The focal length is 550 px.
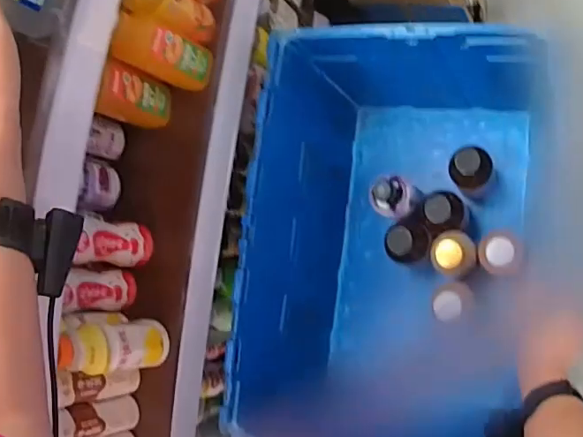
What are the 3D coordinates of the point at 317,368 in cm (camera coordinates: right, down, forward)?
(4.7, 27.5, 96.6)

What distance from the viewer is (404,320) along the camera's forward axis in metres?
0.968

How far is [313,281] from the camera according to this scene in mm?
917

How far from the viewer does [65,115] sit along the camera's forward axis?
49.3 centimetres

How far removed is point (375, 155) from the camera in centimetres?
99.7

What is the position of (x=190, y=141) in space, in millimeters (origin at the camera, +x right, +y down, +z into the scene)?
(-152, -114, 797)

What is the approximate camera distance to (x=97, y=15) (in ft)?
1.625

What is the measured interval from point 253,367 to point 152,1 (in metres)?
0.536

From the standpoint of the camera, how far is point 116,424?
741mm

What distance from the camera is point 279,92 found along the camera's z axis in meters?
0.762

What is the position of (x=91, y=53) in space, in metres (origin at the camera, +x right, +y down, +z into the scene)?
(-0.200, -0.160, 0.497)

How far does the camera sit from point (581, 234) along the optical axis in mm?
1201

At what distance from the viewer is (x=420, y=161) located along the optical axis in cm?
93.9
